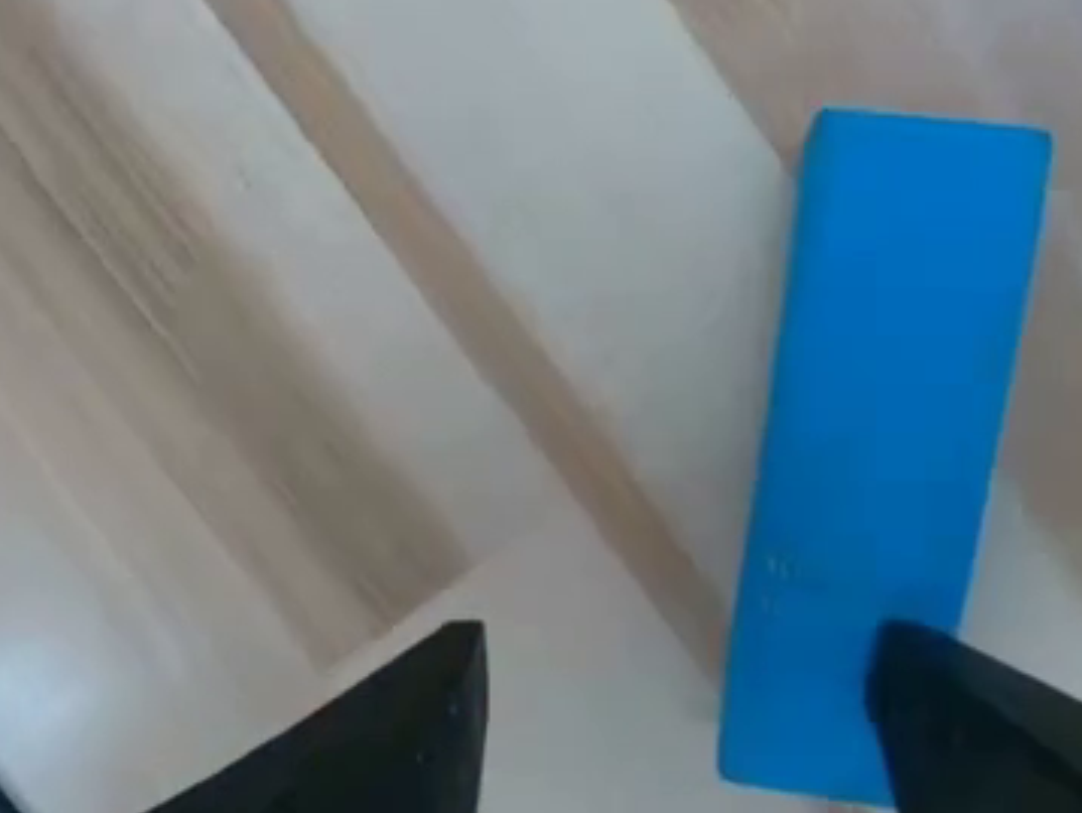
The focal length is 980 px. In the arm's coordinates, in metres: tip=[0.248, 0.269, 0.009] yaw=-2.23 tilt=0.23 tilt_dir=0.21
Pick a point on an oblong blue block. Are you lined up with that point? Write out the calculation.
Oblong blue block: at (890, 448)
Spot straight below the gripper: (700, 605)
Offset right in the image ≈ 0.022 m
Offset up in the image ≈ 0.024 m
Image right, in the arm's axes = (cos(yaw), sin(yaw)) = (cos(-2.23), sin(-2.23)) = (-0.612, -0.790)
Image up, in the arm's axes = (-sin(yaw), cos(yaw)) = (0.790, -0.612)
Move = offset right × image right + offset up × image up = 0.022 × (-0.612, -0.790) + 0.024 × (0.790, -0.612) = (0.005, -0.032) m
New position = tip + move = (0.248, 0.269) + (0.005, -0.032) = (0.253, 0.237) m
Distance to move = √(0.005² + (-0.032)²) = 0.032 m
Lined up (within 0.02 m)? 0.032 ≥ 0.02, so no
